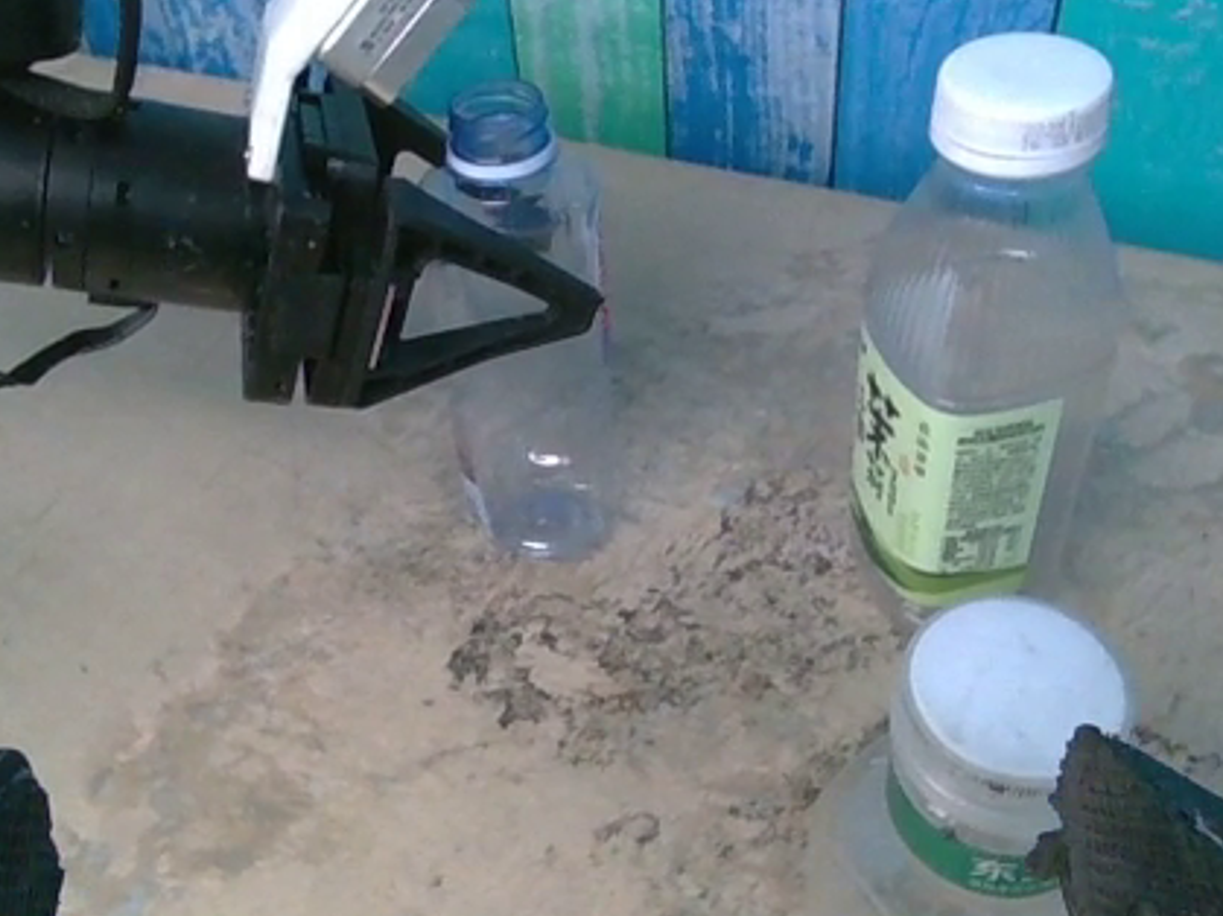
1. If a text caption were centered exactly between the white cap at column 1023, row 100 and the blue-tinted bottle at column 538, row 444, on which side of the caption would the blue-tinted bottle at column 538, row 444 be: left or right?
left
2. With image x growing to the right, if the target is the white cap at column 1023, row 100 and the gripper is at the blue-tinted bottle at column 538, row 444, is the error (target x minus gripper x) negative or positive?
positive
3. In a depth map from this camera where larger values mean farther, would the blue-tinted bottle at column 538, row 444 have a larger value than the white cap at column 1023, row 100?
yes
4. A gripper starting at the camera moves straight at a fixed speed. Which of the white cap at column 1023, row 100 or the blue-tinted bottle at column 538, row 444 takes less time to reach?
the white cap
